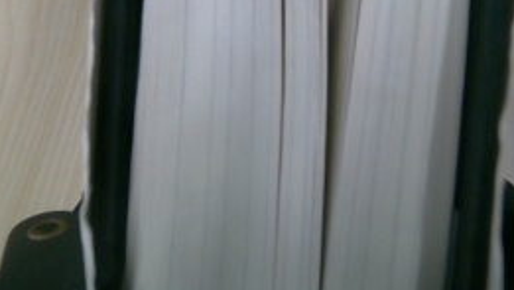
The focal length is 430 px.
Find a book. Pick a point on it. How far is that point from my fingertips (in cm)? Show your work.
Where the fingertips would meet: pixel (277, 149), depth ≈ 11.4 cm
Book: pixel (296, 123), depth ≈ 6.0 cm
Forward = object depth - fingertip depth = 6.0 - 11.4 = -5.4 cm
Right of the fingertips ≈ -0.2 cm
Down from the fingertips ≈ -0.7 cm
Distance = sqrt(forward^2 + right^2 + down^2) = sqrt((-5.4)^2 + (-0.2)^2 + (-0.7)^2) = 5.4 cm
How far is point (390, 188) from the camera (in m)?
0.061
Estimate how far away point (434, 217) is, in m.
0.062
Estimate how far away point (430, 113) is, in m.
0.060
